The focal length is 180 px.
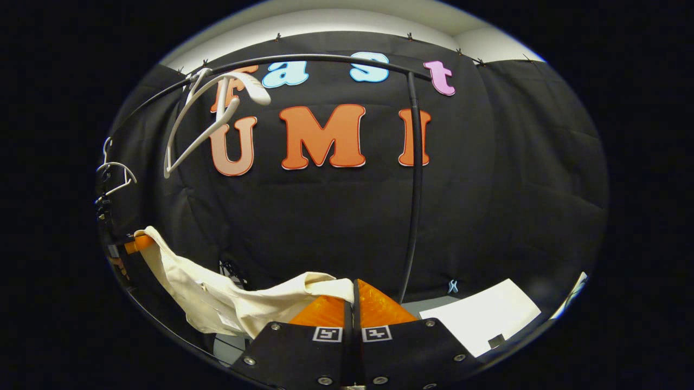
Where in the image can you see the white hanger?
(217, 114)

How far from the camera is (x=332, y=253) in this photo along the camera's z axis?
89.9 cm

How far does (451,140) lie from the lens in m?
0.74

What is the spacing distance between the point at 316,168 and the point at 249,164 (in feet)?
1.12

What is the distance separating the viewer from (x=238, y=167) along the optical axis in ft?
2.40

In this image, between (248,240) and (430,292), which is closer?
(248,240)

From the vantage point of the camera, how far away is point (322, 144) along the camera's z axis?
70.3cm

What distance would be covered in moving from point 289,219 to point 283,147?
392 millimetres

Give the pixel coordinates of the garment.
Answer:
(217, 303)

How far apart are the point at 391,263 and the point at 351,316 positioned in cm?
95.7

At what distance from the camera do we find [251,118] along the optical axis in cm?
64.9

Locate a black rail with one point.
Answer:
(325, 57)

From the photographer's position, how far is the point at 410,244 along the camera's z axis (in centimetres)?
40.3

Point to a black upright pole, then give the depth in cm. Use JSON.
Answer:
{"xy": [416, 189], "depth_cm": 36.4}

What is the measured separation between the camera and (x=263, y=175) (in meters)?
0.74

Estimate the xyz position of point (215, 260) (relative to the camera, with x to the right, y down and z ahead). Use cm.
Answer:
(-89.3, 46.8, 83.7)

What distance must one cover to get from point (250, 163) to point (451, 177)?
40.49 inches

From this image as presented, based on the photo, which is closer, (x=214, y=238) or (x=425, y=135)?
(x=425, y=135)

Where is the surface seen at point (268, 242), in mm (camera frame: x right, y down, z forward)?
(-448, 280, 868)

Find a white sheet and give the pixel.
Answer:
[482,319]

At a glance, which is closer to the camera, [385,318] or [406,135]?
[385,318]

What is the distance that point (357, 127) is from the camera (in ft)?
2.26
